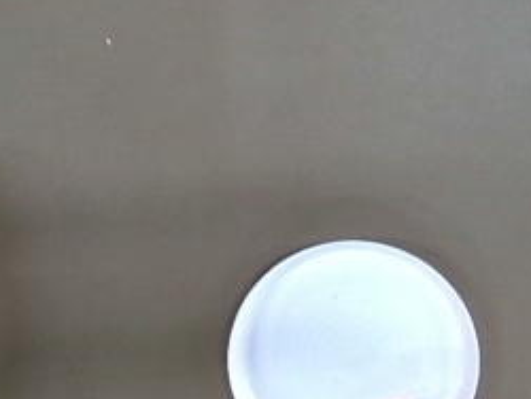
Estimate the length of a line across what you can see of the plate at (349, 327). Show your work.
True size ≈ 18.5 cm
Edge pixels: (228, 360), (478, 360)
Apparent size = 478 − 228 = 250 px
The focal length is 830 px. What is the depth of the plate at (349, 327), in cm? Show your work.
Depth = focal length × true size / apparent size = 830 × 18.5 / 250 = 61.4 cm
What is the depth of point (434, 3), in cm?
57.4
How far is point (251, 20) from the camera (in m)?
0.58
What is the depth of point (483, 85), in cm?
58.2
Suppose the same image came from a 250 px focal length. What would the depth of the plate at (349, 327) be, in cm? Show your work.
Depth = focal length × true size / apparent size = 250 × 18.5 / 250 = 18.5 cm
